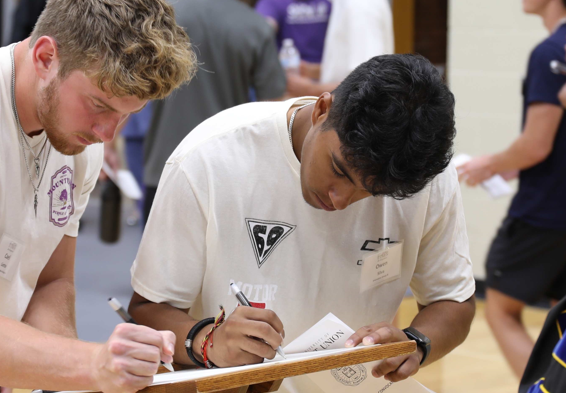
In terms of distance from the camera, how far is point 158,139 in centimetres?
465

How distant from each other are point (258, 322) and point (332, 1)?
15.7ft

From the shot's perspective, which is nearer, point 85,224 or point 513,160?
point 513,160

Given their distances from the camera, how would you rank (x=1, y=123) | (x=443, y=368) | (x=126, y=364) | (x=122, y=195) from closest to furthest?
(x=126, y=364), (x=1, y=123), (x=443, y=368), (x=122, y=195)

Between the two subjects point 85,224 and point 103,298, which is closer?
point 103,298

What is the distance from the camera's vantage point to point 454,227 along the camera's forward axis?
80.3 inches

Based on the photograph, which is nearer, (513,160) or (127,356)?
(127,356)

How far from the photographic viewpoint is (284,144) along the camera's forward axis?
1.89 m

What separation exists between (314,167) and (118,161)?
5596 mm

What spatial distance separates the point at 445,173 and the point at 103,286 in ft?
15.2

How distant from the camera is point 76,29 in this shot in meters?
1.61

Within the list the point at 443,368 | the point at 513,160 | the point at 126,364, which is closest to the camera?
the point at 126,364

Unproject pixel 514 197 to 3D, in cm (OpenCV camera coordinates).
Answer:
(77, 0, 400)

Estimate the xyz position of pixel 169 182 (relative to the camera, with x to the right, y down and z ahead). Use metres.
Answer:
(-0.18, -0.02, 1.88)

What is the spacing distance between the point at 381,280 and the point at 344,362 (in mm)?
386

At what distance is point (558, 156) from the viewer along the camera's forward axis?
13.0 ft

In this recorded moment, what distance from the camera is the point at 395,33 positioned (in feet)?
23.7

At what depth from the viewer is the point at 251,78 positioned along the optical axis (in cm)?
462

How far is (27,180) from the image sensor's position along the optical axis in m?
1.78

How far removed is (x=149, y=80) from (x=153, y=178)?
312cm

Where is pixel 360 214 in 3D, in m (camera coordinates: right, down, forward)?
(0.12, 0.03, 1.92)

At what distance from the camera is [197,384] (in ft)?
4.72

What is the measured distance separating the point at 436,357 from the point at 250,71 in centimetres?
273
